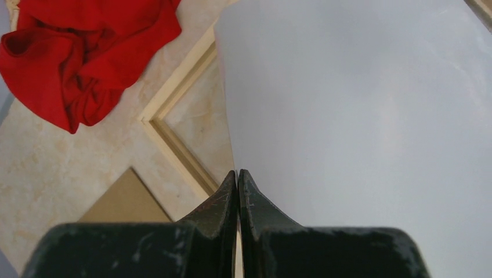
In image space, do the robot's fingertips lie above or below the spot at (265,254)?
above
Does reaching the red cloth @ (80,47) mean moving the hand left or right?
left
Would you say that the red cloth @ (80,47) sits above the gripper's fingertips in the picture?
yes
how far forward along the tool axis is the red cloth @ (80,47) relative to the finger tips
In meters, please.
0.185
